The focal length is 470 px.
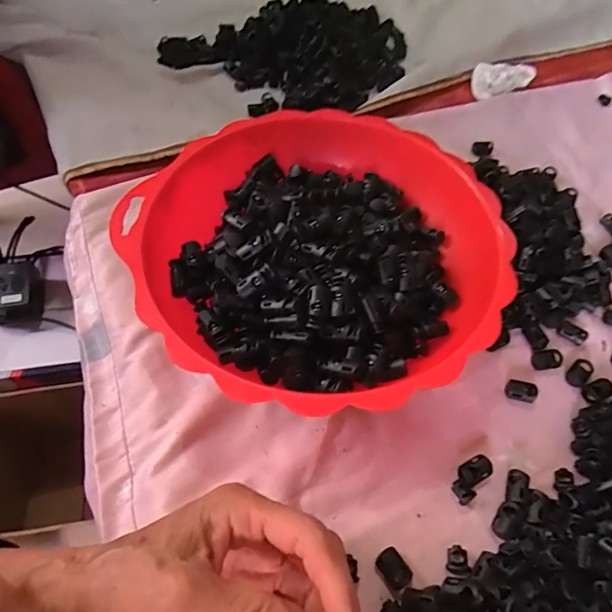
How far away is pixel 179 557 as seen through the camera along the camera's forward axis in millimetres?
211

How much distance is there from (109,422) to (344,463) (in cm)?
16.1

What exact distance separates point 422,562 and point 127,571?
0.511 ft

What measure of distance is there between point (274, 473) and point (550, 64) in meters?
0.562

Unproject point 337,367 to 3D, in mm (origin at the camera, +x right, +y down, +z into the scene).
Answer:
(19, 37, 286)

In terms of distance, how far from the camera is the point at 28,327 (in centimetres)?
71.1

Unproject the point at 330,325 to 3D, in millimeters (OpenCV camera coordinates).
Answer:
(15, 12, 294)

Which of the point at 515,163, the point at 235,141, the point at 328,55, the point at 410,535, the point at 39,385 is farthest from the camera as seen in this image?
the point at 39,385

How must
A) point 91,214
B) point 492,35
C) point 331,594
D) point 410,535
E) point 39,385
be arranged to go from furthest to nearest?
point 39,385, point 492,35, point 91,214, point 410,535, point 331,594

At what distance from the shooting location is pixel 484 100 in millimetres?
496

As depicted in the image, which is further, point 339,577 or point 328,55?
point 328,55

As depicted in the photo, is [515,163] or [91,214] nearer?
[91,214]

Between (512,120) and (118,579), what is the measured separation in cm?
51.0

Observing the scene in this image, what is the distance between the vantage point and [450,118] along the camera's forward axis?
18.83 inches

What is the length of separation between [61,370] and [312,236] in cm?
51.2

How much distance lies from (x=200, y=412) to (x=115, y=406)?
6.6 centimetres

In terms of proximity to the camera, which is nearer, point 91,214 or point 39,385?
point 91,214

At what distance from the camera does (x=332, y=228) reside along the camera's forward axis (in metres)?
0.328

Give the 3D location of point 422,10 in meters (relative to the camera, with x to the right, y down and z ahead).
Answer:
(0.151, -0.382, 0.603)

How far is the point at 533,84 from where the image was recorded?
0.528 m

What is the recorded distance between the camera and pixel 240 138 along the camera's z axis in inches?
14.40

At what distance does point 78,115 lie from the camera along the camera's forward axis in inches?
18.20

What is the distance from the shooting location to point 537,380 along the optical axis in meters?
0.332
